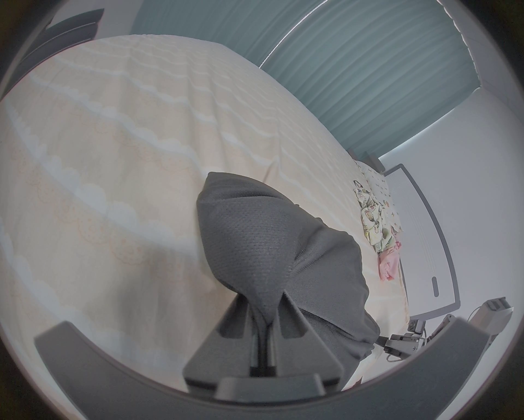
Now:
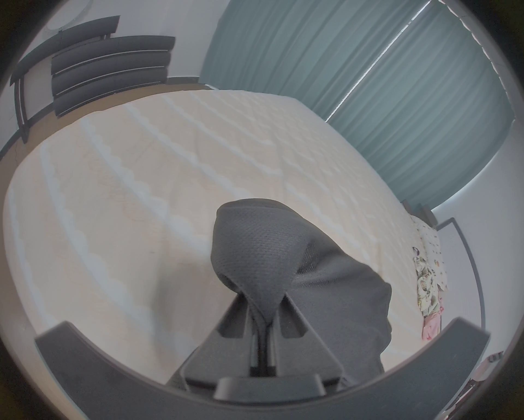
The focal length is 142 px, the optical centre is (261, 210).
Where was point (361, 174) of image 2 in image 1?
[281, 99]
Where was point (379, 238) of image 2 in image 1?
[283, 140]
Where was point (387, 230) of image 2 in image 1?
[305, 144]
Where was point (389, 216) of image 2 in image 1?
[316, 140]
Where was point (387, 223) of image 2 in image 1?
[310, 141]
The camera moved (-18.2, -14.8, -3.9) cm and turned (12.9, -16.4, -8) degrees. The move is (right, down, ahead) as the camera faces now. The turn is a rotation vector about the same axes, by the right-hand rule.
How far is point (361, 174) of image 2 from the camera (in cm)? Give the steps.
In image 1: (281, 99)
Lens distortion: too large to triangulate
Estimated depth ≈ 56.7 cm
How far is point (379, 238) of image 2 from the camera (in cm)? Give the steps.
In image 1: (283, 140)
Lens distortion: too large to triangulate
Estimated depth ≈ 31.7 cm
